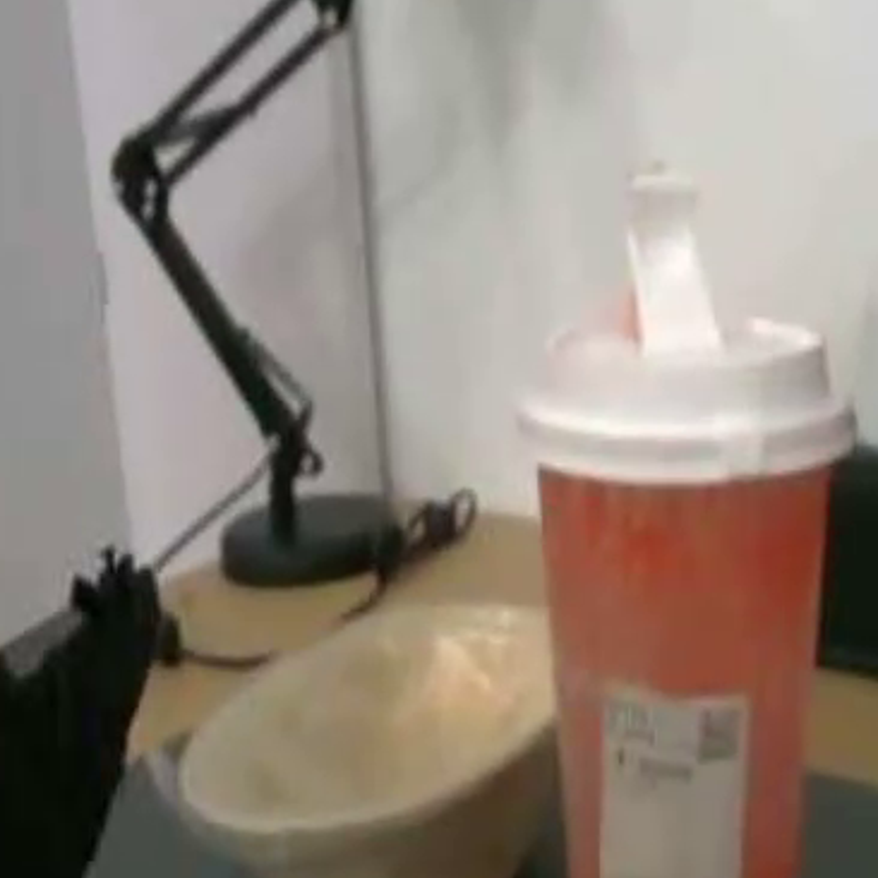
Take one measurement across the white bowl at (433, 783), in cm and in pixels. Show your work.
Real size ≈ 13.5 cm
Opposite edges: (300, 651), (518, 868)
Apparent size = √((518 − 300)² + (868 − 651)²) = 308 px
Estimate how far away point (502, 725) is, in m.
0.544
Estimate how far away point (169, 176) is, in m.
0.954
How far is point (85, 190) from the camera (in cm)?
128.3
